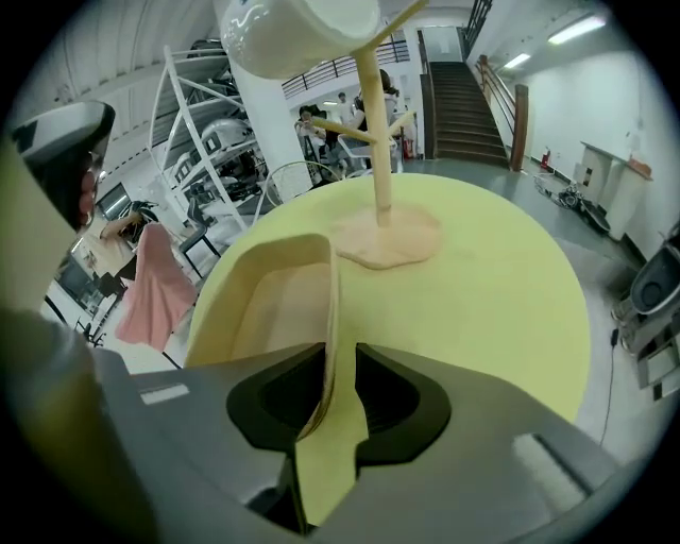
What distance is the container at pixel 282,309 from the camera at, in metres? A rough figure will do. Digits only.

0.16

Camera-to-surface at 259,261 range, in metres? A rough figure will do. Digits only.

0.18

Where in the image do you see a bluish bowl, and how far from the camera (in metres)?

not visible

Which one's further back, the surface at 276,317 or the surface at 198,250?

surface at 198,250

